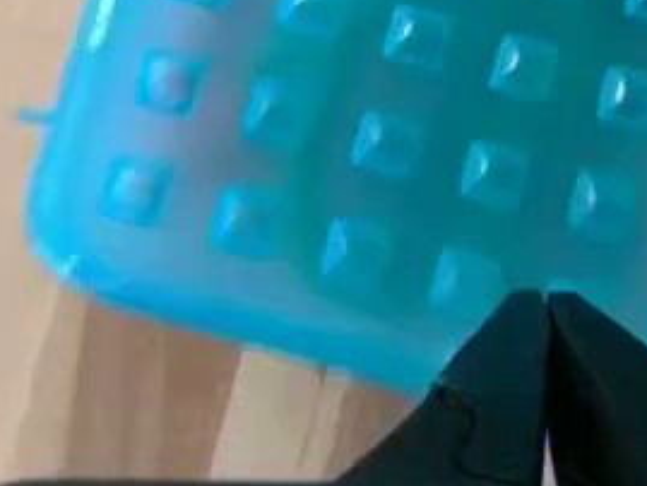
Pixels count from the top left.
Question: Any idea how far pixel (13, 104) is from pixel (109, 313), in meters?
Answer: I'd say 0.054 meters.

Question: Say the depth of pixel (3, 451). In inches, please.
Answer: The depth is 7.9 inches.

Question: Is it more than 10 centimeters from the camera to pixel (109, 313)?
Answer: Yes.

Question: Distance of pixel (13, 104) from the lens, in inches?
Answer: 7.8 inches.

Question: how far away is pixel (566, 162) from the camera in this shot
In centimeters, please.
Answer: It's 13.9 centimeters away.

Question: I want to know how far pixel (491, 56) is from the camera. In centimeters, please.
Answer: 14.2 centimeters or so.

